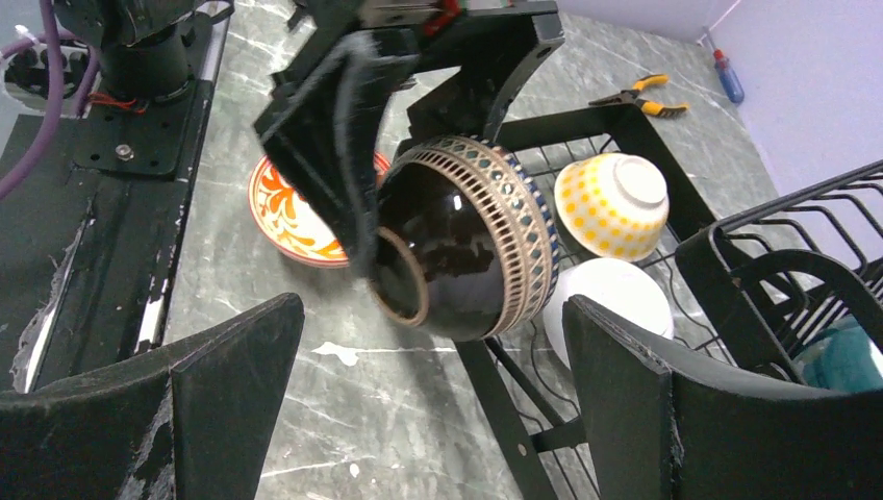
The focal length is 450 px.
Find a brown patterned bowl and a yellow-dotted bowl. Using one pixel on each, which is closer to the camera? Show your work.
Brown patterned bowl: at (464, 280), depth ≈ 19.9 cm
Yellow-dotted bowl: at (611, 190), depth ≈ 41.2 cm
Compare the depths: 19.9 < 41.2
Answer: brown patterned bowl
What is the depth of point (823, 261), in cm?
13.2
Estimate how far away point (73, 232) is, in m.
0.324
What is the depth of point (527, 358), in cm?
39.1
